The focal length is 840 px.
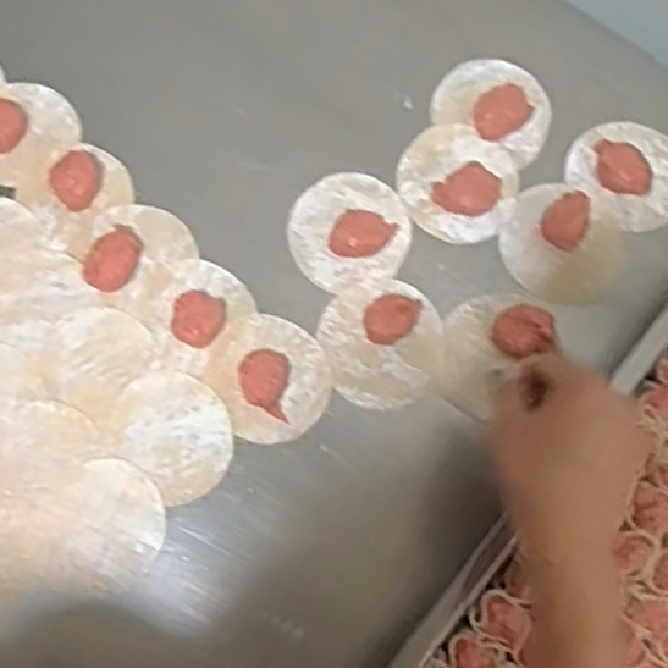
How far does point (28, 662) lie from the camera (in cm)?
48.9

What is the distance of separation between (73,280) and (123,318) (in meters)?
0.04

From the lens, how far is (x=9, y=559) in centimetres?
50.8

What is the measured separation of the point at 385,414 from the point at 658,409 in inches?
6.49

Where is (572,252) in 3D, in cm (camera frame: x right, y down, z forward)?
(16.0, -5.4, 58.7)

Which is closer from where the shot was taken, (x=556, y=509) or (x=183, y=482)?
(x=556, y=509)

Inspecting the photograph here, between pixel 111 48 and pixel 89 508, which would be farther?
pixel 111 48

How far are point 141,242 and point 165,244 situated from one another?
0.055ft

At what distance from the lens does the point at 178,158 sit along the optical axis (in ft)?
2.52

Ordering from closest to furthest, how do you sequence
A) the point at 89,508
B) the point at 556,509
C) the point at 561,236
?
1. the point at 556,509
2. the point at 89,508
3. the point at 561,236

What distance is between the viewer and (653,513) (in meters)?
0.51

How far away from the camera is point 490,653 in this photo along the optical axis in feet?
1.57

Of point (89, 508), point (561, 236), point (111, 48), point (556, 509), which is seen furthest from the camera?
point (111, 48)

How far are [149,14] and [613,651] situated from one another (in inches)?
23.89

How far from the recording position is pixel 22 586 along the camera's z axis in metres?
0.50

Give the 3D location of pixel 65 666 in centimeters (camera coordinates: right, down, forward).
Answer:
(-16.5, 20.4, 49.0)

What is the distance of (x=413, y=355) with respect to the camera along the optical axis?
56.1cm

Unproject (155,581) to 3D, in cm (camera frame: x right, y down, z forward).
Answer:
(-11.2, 15.6, 50.7)

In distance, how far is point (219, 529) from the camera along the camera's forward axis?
520 millimetres

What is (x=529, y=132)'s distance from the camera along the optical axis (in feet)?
2.01

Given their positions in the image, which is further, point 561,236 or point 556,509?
point 561,236

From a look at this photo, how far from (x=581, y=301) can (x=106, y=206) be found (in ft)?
1.09

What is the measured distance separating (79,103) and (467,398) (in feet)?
1.35
